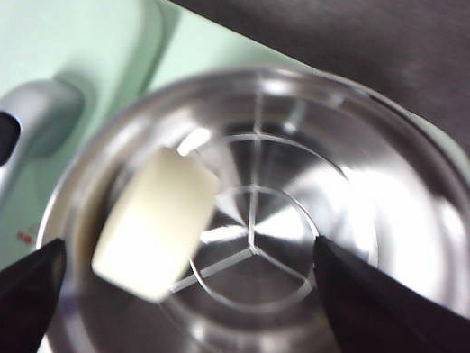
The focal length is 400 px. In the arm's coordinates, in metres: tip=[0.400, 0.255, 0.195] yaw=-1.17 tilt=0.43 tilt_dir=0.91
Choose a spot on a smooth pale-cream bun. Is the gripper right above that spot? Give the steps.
Smooth pale-cream bun: at (155, 224)
Where the gripper would land: (209, 231)
Gap right in the image ≈ -0.019 m
Gap up in the image ≈ 0.003 m
Image right, in the arm's axes = (cos(yaw), sin(yaw)) = (cos(-1.17), sin(-1.17)) = (0.390, -0.921)
Image up, in the arm's axes = (-sin(yaw), cos(yaw)) = (0.921, 0.390)
Move = gap right × image right + gap up × image up = -0.019 × (0.390, -0.921) + 0.003 × (0.921, 0.390) = (-0.005, 0.019) m
Goal = tip + move = (0.400, 0.255) + (-0.005, 0.019) = (0.395, 0.274) m
Distance to move = √((-0.005)² + 0.019²) = 0.01965 m
Lined up (within 0.02 m)? 0.01965 < 0.02, so yes
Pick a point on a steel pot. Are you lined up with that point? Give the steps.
Steel pot: at (290, 209)
Where the gripper would land: (209, 231)
Gap right in the image ≈ 0.031 m
Gap up in the image ≈ 0.005 m
Image right, in the arm's axes = (cos(yaw), sin(yaw)) = (cos(-1.17), sin(-1.17)) = (0.390, -0.921)
Image up, in the arm's axes = (-sin(yaw), cos(yaw)) = (0.921, 0.390)
Move = gap right × image right + gap up × image up = 0.031 × (0.390, -0.921) + 0.005 × (0.921, 0.390) = (0.017, -0.027) m
Goal = tip + move = (0.400, 0.255) + (0.017, -0.027) = (0.417, 0.228) m
Distance to move = √(0.017² + (-0.027)²) = 0.032 m
Lined up (within 0.02 m)? 0.032 ≥ 0.02, so no
